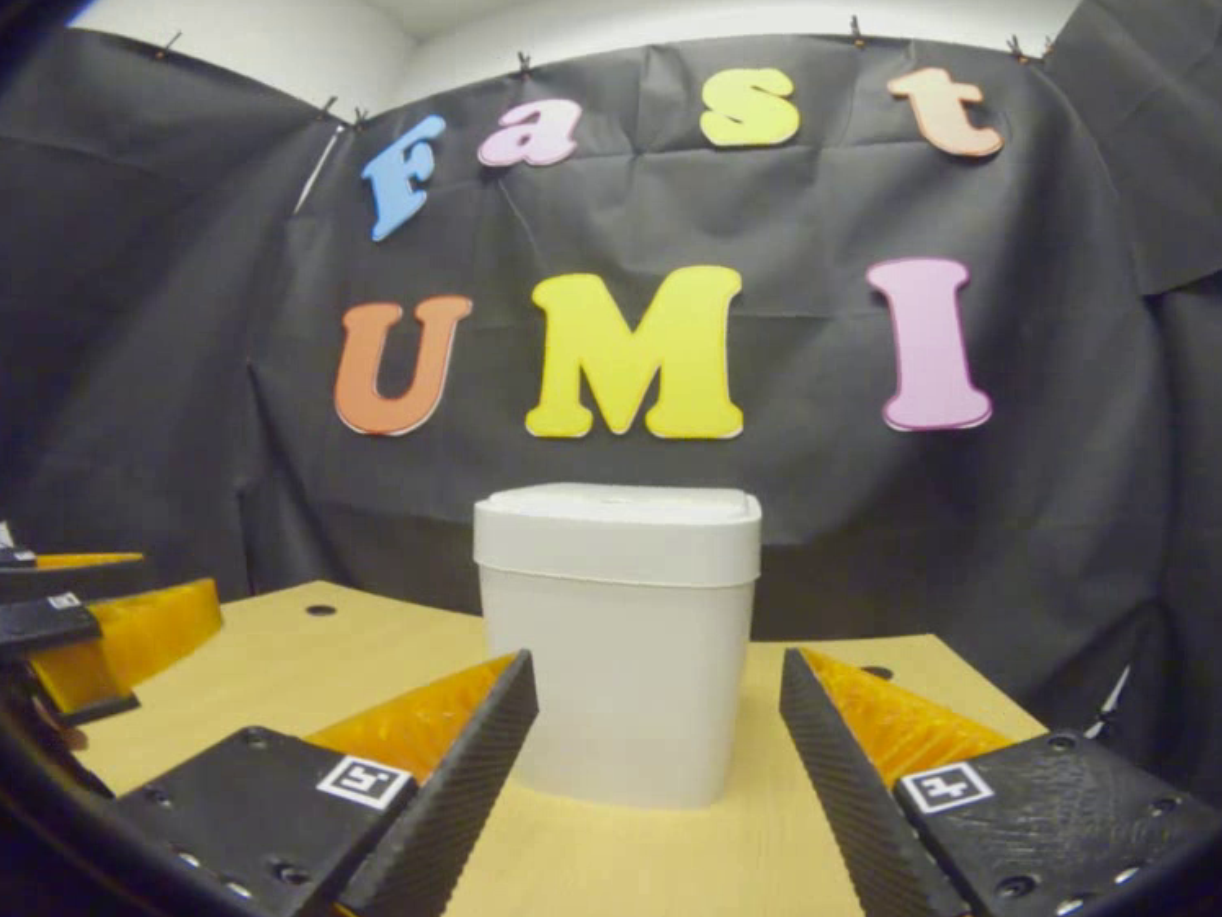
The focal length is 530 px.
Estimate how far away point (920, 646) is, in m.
0.657
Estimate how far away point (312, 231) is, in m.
0.948
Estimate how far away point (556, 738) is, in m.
0.328
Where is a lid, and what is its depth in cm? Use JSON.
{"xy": [616, 527], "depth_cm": 32.1}
